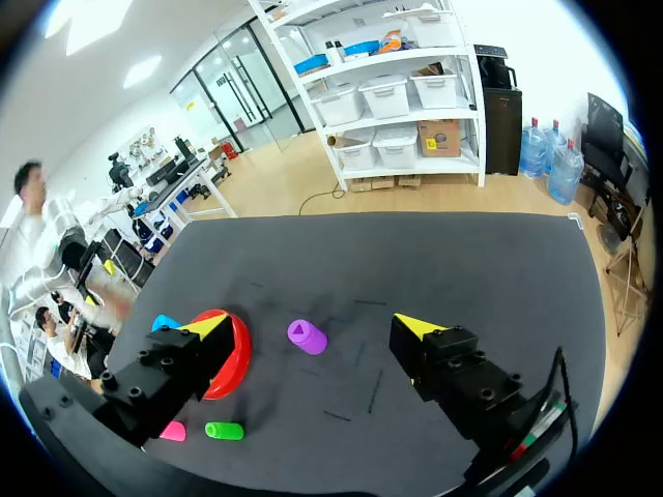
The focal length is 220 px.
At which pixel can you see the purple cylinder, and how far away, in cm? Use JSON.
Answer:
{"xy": [308, 335], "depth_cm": 23.7}

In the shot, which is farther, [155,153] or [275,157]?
[155,153]

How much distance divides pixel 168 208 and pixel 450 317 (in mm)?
1989

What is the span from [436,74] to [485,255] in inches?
50.82

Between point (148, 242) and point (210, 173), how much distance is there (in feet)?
5.45

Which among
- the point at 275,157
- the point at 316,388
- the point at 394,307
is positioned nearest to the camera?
the point at 316,388

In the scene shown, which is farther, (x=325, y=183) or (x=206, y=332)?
(x=325, y=183)

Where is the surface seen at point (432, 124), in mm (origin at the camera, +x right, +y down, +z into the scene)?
(758, -781, 1166)

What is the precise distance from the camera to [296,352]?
0.28 m

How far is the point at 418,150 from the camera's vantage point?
144.1 centimetres

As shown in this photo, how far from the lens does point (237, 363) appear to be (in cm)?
27.4

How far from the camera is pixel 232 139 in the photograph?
422.5 cm

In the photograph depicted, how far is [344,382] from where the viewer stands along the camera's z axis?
0.748 feet

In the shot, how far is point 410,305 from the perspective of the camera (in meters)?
0.26

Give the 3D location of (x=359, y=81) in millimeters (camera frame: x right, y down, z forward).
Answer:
(316, -1232, 1329)

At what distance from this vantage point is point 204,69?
119.85 inches

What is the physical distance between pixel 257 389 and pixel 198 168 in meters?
1.90

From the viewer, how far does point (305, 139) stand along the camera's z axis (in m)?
3.16
